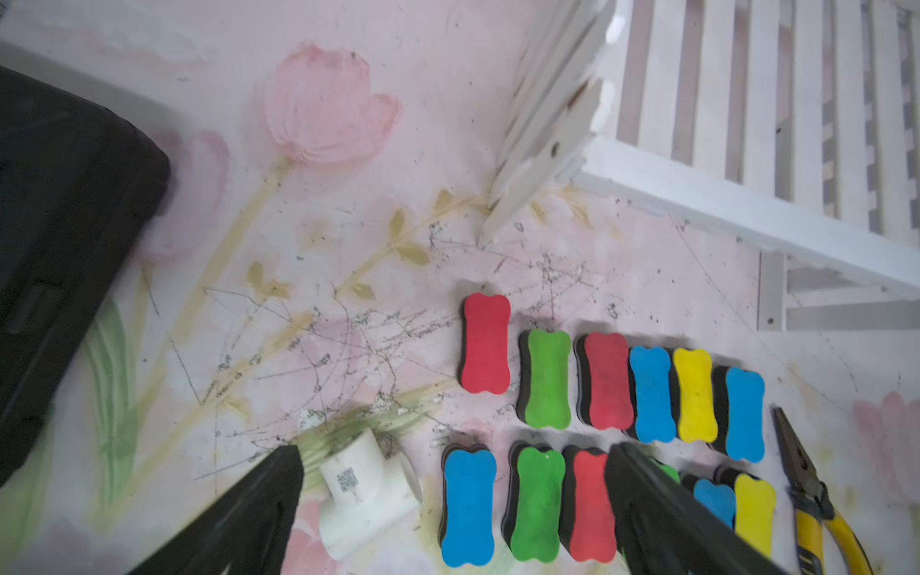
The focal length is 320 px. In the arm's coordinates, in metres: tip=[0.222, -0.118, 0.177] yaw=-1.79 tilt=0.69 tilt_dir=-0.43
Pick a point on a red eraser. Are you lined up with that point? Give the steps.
Red eraser: at (487, 312)
Spot straight below the gripper: (419, 393)
Error right in the image ~ 0.050 m
Error up in the image ~ 0.058 m
Image right, in the arm's axes = (cos(yaw), sin(yaw)) = (cos(-1.79), sin(-1.79)) = (-0.217, -0.976)
Image up, in the arm's axes = (-sin(yaw), cos(yaw)) = (0.976, -0.217)
Move = error right * image right + error up * image up = 0.050 * (-0.217, -0.976) + 0.058 * (0.976, -0.217) = (0.046, -0.061) m
Target = tip + move = (0.222, -0.118) + (0.046, -0.061) = (0.268, -0.179) m
Distance to move = sqrt(0.046**2 + (-0.061)**2) = 0.076 m
Lined up (within 0.02 m)? 0.076 >= 0.02, so no
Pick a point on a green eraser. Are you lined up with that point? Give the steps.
Green eraser: at (544, 410)
Spot straight below the gripper: (419, 393)
Error right in the image ~ 0.095 m
Error up in the image ~ -0.011 m
Image right, in the arm's axes = (cos(yaw), sin(yaw)) = (cos(-1.79), sin(-1.79)) = (-0.217, -0.976)
Image up, in the arm's axes = (-sin(yaw), cos(yaw)) = (0.976, -0.217)
Move = error right * image right + error up * image up = 0.095 * (-0.217, -0.976) + (-0.011) * (0.976, -0.217) = (-0.031, -0.090) m
Target = tip + move = (0.222, -0.118) + (-0.031, -0.090) = (0.191, -0.208) m
Distance to move = sqrt((-0.031)**2 + (-0.090)**2) = 0.095 m
Lined up (within 0.02 m)? 0.095 >= 0.02, so no
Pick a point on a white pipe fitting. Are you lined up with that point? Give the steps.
White pipe fitting: at (375, 489)
Spot straight below the gripper: (419, 393)
Error right in the image ~ -0.030 m
Error up in the image ~ -0.051 m
Image right, in the arm's axes = (cos(yaw), sin(yaw)) = (cos(-1.79), sin(-1.79)) = (-0.217, -0.976)
Image up, in the arm's axes = (-sin(yaw), cos(yaw)) = (0.976, -0.217)
Move = error right * image right + error up * image up = -0.030 * (-0.217, -0.976) + (-0.051) * (0.976, -0.217) = (-0.043, 0.040) m
Target = tip + move = (0.222, -0.118) + (-0.043, 0.040) = (0.179, -0.078) m
Distance to move = sqrt((-0.043)**2 + 0.040**2) = 0.059 m
Lined up (within 0.02 m)? 0.059 >= 0.02, so no
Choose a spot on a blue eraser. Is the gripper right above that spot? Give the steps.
Blue eraser: at (467, 544)
Spot straight below the gripper: (419, 393)
Error right in the image ~ 0.035 m
Error up in the image ~ -0.095 m
Image right, in the arm's axes = (cos(yaw), sin(yaw)) = (cos(-1.79), sin(-1.79)) = (-0.217, -0.976)
Image up, in the arm's axes = (-sin(yaw), cos(yaw)) = (0.976, -0.217)
Move = error right * image right + error up * image up = 0.035 * (-0.217, -0.976) + (-0.095) * (0.976, -0.217) = (-0.100, -0.014) m
Target = tip + move = (0.222, -0.118) + (-0.100, -0.014) = (0.122, -0.132) m
Distance to move = sqrt((-0.100)**2 + (-0.014)**2) = 0.101 m
Lined up (within 0.02 m)? 0.101 >= 0.02, so no
